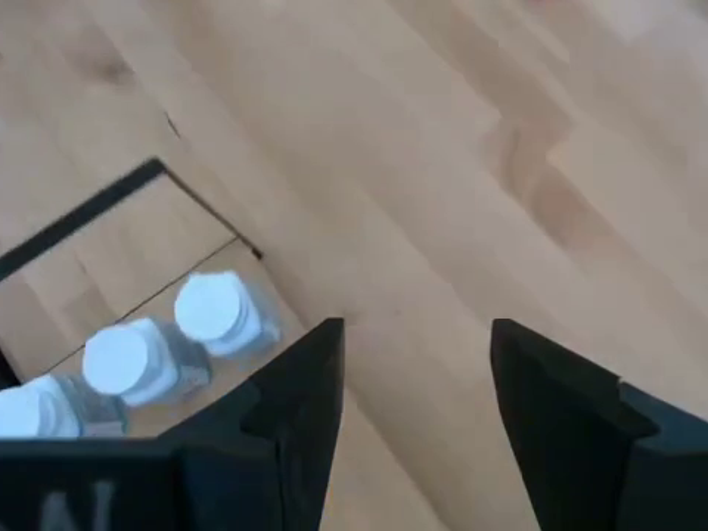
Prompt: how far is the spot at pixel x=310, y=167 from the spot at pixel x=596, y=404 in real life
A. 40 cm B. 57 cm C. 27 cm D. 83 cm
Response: A

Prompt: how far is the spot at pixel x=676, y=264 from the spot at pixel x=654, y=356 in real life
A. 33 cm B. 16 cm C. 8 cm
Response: C

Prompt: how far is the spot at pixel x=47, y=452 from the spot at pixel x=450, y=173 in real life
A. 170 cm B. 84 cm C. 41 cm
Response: C

